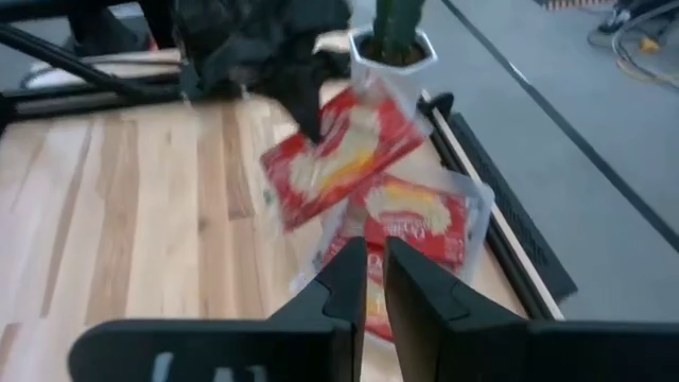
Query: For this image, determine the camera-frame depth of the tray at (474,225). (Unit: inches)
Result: 17.5 inches
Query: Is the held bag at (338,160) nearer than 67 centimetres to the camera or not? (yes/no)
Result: yes
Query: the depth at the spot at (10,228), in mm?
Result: 483 millimetres
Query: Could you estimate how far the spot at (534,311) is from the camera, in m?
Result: 0.430 metres
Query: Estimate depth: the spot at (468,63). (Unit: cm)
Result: 253.6 centimetres
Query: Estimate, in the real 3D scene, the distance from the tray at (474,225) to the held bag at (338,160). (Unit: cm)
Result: 21.7 centimetres
